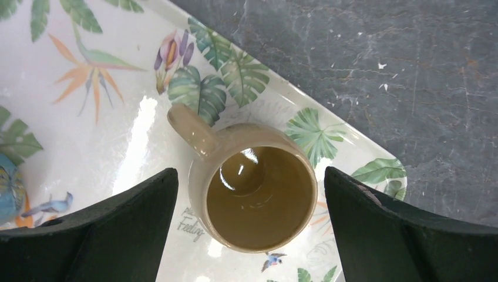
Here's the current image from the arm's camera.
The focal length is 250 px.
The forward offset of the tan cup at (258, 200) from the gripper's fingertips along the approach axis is 1in.
